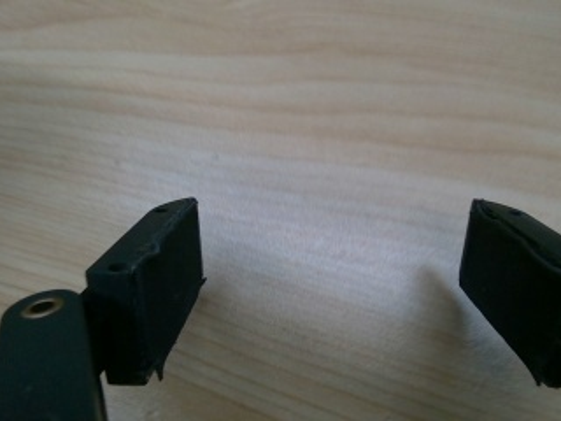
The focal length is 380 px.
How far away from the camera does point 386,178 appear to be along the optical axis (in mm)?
124

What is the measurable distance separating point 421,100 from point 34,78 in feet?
0.486

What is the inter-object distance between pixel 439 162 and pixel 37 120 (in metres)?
0.143

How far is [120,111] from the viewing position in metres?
0.142

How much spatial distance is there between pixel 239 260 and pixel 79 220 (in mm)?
53

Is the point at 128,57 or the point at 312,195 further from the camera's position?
the point at 128,57

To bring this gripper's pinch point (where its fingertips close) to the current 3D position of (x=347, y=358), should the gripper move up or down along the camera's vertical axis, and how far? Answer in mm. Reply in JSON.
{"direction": "down", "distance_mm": 33}

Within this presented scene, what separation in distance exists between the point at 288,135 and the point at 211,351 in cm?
7.4

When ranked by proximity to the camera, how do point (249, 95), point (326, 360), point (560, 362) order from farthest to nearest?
point (249, 95)
point (326, 360)
point (560, 362)

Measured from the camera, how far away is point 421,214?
0.117 meters

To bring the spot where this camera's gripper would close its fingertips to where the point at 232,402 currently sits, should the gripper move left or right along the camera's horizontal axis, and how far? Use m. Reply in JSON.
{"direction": "left", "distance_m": 0.027}

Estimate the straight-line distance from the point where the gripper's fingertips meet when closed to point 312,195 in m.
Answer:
0.016

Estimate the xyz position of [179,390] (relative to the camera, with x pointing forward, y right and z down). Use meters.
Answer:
(0.098, -0.025, 0.046)

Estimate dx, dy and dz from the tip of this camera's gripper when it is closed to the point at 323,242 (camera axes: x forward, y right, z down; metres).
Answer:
(0.003, -0.002, 0.003)

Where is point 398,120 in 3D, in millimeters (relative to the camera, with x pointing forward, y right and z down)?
(135, 43, -32)

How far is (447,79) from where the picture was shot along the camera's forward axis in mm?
143

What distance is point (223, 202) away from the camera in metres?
0.122

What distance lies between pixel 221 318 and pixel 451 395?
6.3 centimetres

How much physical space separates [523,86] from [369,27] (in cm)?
6.6

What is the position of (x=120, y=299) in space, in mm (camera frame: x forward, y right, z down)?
(64, -26, 15)

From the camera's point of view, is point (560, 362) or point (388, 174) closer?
point (560, 362)

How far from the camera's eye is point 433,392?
94 millimetres

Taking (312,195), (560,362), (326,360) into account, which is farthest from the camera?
(312,195)

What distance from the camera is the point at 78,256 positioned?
0.116 m

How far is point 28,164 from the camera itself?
13.3 cm

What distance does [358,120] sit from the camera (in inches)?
5.33
